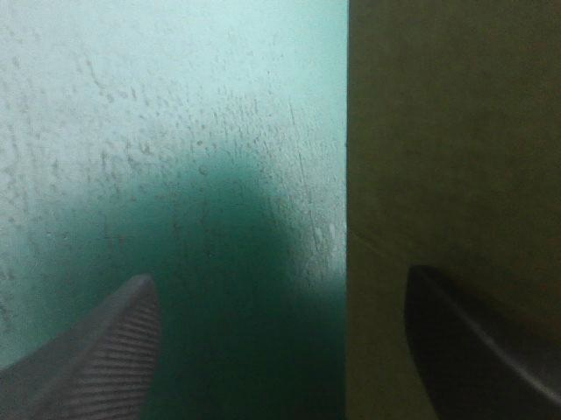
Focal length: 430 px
The spot at (128, 217) nearer to the lens than the spot at (308, 44)?
Answer:
yes
camera to the spot at (94, 51) distance pls
Answer in inches.
Answer:
12.9
How far is the spot at (166, 46) from where the picture was taken? Answer in inches.
Answer:
14.6
Compared to the spot at (38, 388), how much farther from the lens is the spot at (185, 299)? Answer in inches.
Answer:
10.2
